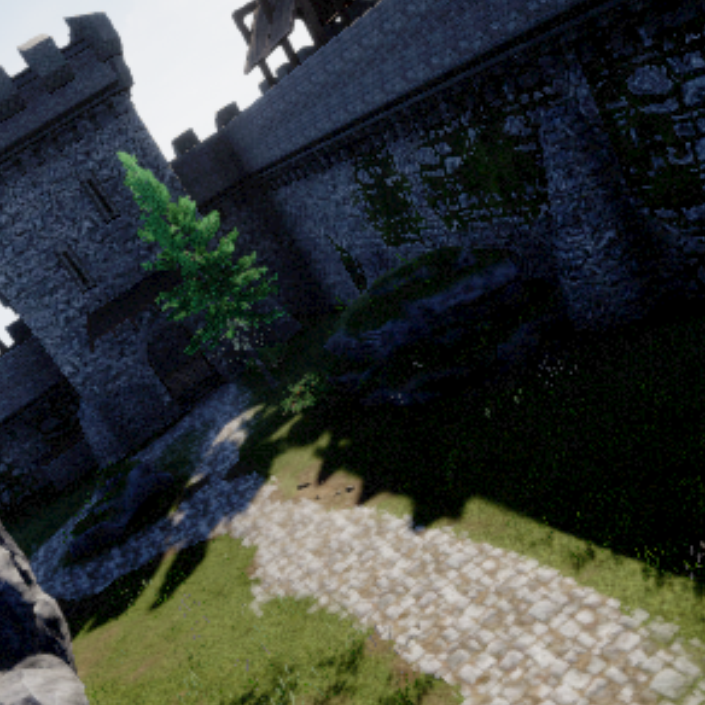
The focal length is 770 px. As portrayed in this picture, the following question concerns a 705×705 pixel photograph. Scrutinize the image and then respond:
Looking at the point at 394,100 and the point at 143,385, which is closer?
the point at 394,100

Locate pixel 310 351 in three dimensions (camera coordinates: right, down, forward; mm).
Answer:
(-2021, 100, 35690)

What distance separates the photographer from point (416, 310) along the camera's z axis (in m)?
24.5

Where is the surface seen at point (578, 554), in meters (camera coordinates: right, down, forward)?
(4.08, 3.71, 13.92)

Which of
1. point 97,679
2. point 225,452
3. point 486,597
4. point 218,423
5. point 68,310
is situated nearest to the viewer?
point 486,597

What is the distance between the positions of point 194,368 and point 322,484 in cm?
2302

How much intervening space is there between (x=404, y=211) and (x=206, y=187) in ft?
47.2

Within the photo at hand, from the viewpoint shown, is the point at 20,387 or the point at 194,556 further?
the point at 20,387

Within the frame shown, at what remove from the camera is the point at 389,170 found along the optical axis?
1194 inches

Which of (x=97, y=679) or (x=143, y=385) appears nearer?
(x=97, y=679)

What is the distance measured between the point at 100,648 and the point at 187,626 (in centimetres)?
297

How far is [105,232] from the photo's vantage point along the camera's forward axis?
122 ft

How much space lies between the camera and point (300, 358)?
35.4 meters

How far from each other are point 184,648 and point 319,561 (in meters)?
3.77

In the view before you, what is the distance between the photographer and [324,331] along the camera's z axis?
3737 centimetres

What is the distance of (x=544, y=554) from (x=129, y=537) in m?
16.3

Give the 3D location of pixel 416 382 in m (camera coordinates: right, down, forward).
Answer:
(1.89, 1.02, 23.69)

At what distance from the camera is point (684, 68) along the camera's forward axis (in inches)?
696

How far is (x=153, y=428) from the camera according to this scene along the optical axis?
125 ft

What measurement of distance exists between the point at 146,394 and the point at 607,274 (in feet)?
79.9

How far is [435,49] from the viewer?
2327cm

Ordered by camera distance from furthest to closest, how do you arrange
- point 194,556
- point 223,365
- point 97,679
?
point 223,365 > point 194,556 > point 97,679

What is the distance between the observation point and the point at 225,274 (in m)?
31.0
